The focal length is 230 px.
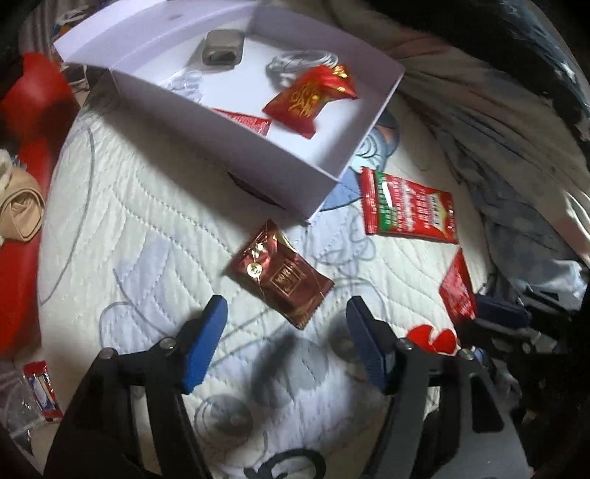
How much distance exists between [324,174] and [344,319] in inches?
4.10

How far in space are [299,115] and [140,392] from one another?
243 mm

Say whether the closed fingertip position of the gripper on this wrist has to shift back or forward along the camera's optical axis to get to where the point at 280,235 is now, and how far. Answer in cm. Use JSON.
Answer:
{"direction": "forward", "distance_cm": 2.4}

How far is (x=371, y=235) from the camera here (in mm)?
178

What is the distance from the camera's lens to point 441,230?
0.193 metres

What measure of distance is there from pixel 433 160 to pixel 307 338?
0.255m

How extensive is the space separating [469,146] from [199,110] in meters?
0.324

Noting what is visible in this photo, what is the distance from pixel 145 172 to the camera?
144mm

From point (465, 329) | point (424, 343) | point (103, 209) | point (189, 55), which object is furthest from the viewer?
point (189, 55)

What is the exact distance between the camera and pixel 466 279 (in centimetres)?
10.4

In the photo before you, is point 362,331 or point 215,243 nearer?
point 362,331

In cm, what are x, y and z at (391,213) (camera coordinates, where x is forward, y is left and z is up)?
(17.8, -8.8, 1.9)

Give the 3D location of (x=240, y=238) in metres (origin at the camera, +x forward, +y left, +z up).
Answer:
(0.152, 0.032, -0.002)

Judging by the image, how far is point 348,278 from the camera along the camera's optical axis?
165 millimetres

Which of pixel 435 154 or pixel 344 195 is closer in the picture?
pixel 344 195

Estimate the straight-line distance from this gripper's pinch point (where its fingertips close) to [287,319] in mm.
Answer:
24

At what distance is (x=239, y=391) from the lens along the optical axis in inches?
4.61

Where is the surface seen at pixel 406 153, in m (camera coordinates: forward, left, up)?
(0.214, -0.131, 0.091)

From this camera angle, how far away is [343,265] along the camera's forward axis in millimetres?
166

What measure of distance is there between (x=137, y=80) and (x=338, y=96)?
6.65 inches

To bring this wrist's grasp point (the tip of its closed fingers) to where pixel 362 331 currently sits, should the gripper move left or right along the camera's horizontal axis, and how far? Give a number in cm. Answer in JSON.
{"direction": "right", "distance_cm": 3.4}

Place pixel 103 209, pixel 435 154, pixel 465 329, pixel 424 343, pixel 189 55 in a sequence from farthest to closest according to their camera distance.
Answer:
1. pixel 435 154
2. pixel 189 55
3. pixel 424 343
4. pixel 103 209
5. pixel 465 329

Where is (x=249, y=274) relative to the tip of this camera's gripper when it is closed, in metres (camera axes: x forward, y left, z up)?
(0.010, 0.024, 0.011)

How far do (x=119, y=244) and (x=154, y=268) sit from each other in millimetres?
32

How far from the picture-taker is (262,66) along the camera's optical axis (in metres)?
0.209

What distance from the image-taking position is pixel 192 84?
0.171m

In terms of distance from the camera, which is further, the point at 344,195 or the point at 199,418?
the point at 344,195
